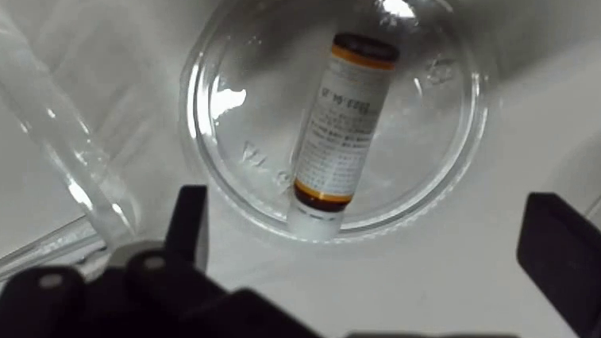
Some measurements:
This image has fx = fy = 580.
Query: Give me the depth of pixel <526, 236>. Roughly is fine.
Result: 165 millimeters.
Query: camera to pixel <402, 48> distance pls
Roughly is fine.
Result: 224 millimeters.
Query: Please tell me the depth of pixel <67, 38> as seen from the camera. Roughly is fine.
Result: 217 millimeters.
Query: Give the depth of pixel <2, 152> relative to the camera. Roughly is fine.
Result: 234 millimeters.
Query: Say the depth of pixel <205, 124>. Roughly is fine.
Result: 233 millimeters.
